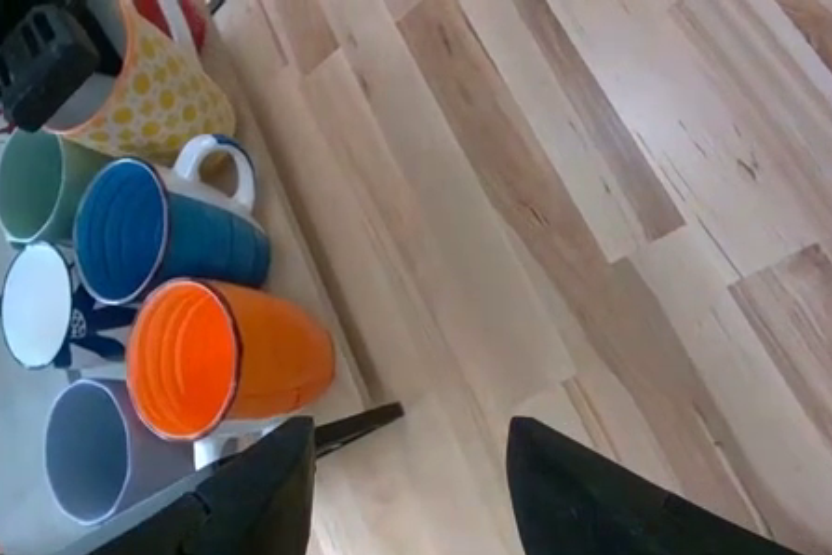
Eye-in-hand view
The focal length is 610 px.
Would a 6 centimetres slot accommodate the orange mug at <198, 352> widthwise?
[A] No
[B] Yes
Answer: [A]
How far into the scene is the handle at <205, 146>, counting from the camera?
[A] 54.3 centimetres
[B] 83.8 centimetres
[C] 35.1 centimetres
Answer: [C]
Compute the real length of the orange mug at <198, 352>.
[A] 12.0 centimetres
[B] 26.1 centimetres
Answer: [A]
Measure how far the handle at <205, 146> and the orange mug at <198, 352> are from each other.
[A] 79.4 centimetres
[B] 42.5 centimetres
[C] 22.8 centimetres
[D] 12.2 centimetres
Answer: [D]
